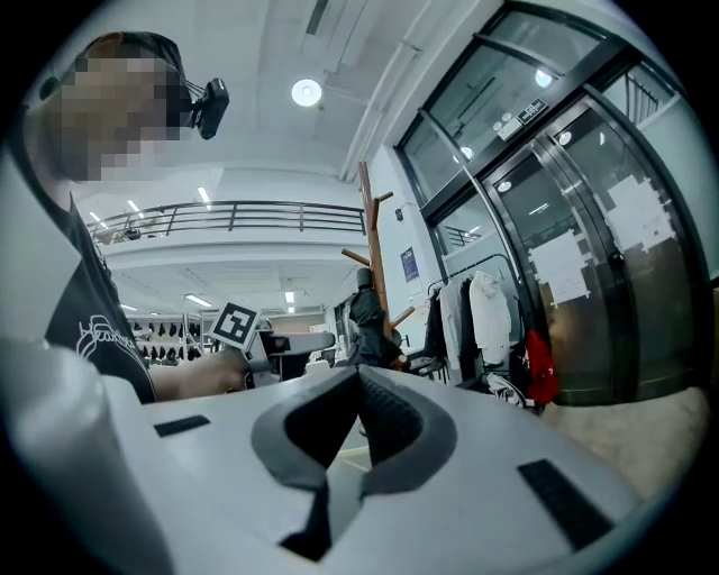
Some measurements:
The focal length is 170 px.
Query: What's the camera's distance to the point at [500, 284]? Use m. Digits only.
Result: 1.38
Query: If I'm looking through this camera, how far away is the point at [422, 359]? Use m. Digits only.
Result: 1.74
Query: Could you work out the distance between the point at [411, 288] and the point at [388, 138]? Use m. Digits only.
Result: 2.79
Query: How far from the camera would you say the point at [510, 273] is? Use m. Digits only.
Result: 1.27
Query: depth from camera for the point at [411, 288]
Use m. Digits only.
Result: 2.26
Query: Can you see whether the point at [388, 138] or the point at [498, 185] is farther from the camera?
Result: point at [388, 138]
